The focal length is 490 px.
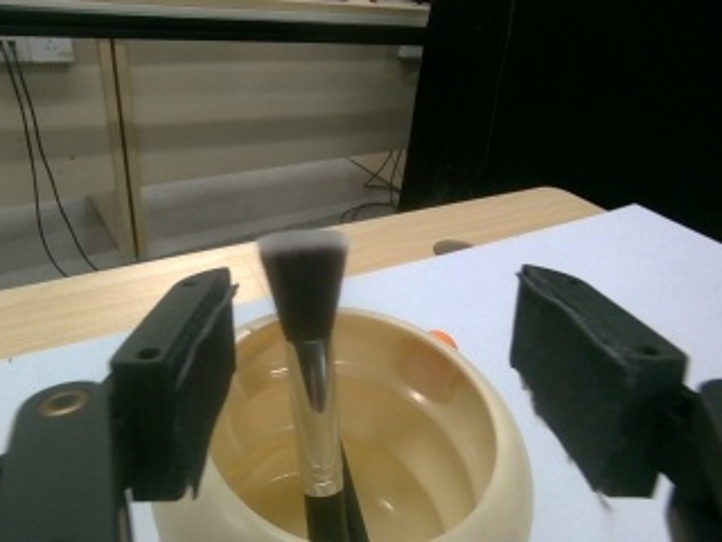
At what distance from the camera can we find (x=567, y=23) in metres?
1.193

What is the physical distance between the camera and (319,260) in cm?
12.8

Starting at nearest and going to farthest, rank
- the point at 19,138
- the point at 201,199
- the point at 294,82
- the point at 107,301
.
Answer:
1. the point at 107,301
2. the point at 19,138
3. the point at 294,82
4. the point at 201,199

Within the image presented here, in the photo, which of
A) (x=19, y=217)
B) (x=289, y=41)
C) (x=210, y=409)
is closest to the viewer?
(x=210, y=409)

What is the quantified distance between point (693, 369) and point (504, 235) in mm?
208

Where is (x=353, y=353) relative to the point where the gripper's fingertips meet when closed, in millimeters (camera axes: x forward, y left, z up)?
(56, 5, -21)

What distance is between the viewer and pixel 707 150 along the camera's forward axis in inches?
39.12

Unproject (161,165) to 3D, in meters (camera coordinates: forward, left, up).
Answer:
(1.358, 0.570, 0.299)

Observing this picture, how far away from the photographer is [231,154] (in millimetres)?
1482

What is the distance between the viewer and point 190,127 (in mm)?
1358

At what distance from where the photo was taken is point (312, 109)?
158.7 centimetres

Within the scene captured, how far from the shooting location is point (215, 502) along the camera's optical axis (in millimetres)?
100

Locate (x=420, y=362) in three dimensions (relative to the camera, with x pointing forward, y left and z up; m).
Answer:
(0.162, -0.019, -0.030)

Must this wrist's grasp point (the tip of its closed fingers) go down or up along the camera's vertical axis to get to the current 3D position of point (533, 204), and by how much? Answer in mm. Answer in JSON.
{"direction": "up", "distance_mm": 85}

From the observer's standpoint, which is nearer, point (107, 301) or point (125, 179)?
point (107, 301)

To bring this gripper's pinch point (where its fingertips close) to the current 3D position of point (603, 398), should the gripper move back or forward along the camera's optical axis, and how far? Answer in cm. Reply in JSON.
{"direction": "back", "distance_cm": 3.6}

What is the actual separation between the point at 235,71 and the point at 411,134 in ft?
1.728

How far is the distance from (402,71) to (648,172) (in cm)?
93.2

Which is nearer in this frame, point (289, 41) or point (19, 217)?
point (289, 41)

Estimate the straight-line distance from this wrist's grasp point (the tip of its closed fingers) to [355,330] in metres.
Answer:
0.054

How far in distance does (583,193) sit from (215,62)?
3.357 feet

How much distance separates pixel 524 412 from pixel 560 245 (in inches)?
8.94

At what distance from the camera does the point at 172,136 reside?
133.9 centimetres

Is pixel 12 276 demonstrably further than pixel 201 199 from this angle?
No

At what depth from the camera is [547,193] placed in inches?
24.27

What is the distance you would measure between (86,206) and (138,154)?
8.20 inches

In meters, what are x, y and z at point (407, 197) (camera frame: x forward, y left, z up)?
(1.494, -0.137, 0.221)
